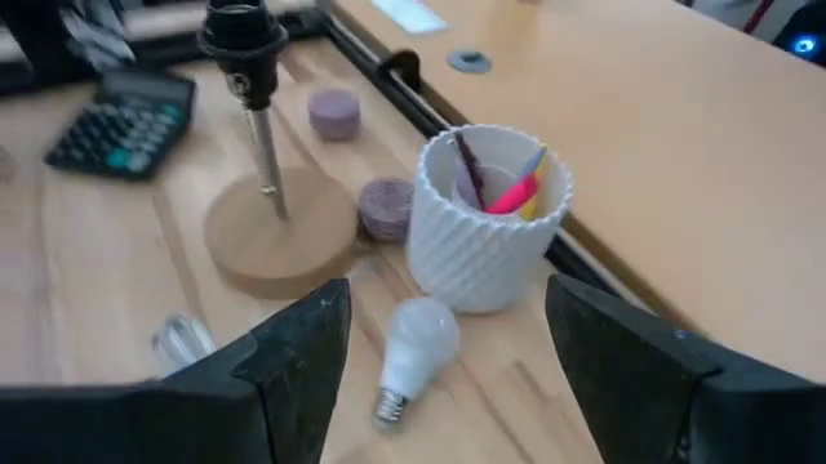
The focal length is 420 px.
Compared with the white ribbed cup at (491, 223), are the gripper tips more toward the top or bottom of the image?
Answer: The gripper tips are nearer the bottom of the image than the white ribbed cup at (491, 223).
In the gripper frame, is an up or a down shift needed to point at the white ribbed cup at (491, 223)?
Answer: For pointing at the white ribbed cup at (491, 223), the required vertical shift in the gripper's frame is down.
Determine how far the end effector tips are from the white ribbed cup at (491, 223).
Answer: Something like 186 mm.
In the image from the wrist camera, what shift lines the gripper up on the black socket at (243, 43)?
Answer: The offset is 109 mm left and 72 mm up.
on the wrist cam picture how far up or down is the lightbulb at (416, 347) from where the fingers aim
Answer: Offset is 135 mm down.
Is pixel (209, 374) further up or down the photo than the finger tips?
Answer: Pixel (209, 374) is further down in the photo.
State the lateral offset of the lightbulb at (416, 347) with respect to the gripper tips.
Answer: Close to 7 mm left.
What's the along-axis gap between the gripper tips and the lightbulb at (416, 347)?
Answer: 162 mm ahead.
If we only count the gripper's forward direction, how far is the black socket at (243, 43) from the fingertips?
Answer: Around 170 mm forward.
